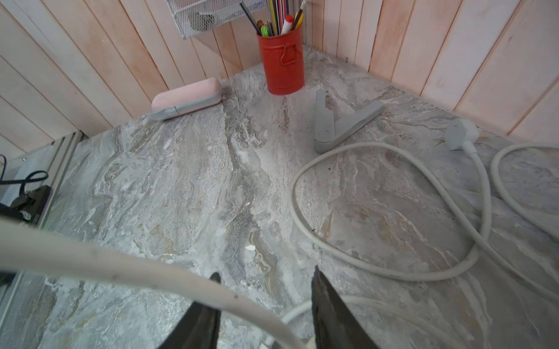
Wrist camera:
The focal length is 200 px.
> How far do I need to slide sideways to line up with the grey stand at 341,123?
a. right 11.8 centimetres
b. left 11.8 centimetres
a
> In this image, is the red pen cup at 284,60 less than 19 centimetres from the tips of the fingers?
a. Yes
b. No
b
> How far does the camera sit from the grey stand at 341,123?
a. 52.4 centimetres
b. 32.3 centimetres
b
